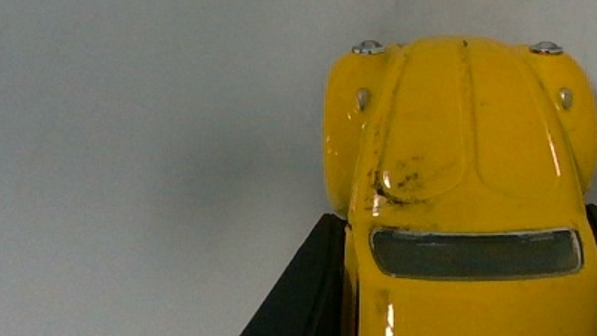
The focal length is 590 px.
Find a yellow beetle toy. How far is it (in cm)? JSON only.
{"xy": [468, 237], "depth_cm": 8.3}
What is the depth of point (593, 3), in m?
0.125
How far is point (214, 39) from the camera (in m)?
0.120
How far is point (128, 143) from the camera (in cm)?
11.6
